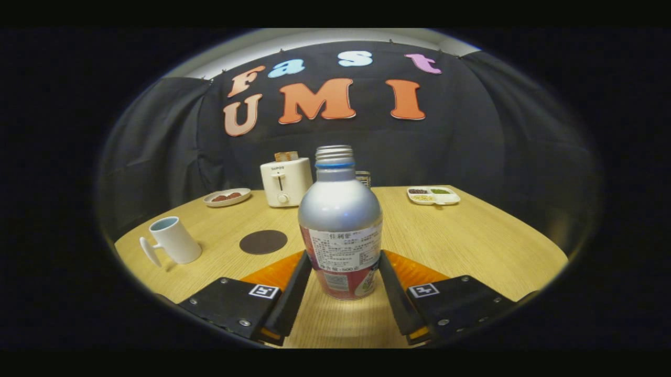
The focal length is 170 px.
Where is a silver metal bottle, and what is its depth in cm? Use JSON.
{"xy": [339, 209], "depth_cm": 10.7}
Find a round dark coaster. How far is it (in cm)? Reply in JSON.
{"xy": [262, 242], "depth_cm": 31.7}
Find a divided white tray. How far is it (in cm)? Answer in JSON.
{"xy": [433, 195], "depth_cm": 52.3}
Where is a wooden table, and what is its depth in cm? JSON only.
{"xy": [472, 241], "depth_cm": 25.7}
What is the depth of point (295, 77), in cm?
71.2
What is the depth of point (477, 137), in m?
0.69
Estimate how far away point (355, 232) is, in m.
0.11
